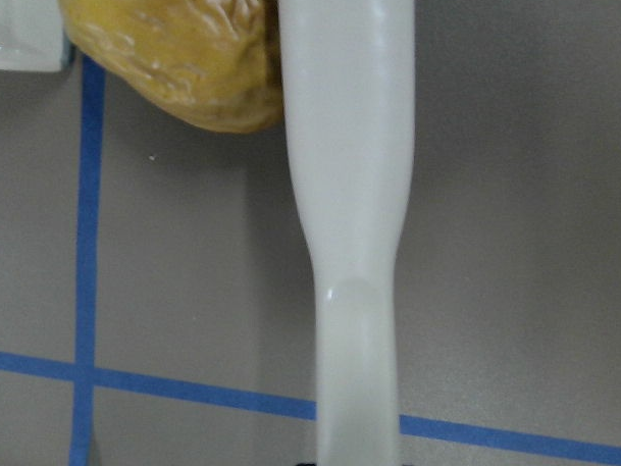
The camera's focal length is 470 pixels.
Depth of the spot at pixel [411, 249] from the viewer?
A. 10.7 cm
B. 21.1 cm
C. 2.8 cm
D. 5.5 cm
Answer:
B
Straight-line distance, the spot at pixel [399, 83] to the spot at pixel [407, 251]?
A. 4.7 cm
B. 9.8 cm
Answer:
B
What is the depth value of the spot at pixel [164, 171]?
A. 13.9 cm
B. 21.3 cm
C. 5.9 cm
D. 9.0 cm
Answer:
B
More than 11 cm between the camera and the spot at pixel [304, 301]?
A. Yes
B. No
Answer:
A
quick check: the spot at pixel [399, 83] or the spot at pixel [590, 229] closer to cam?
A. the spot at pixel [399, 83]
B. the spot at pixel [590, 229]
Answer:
A
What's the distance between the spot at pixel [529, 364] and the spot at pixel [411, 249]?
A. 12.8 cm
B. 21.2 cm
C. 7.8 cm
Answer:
C
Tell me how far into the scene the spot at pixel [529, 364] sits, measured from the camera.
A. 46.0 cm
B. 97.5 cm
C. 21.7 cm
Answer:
C
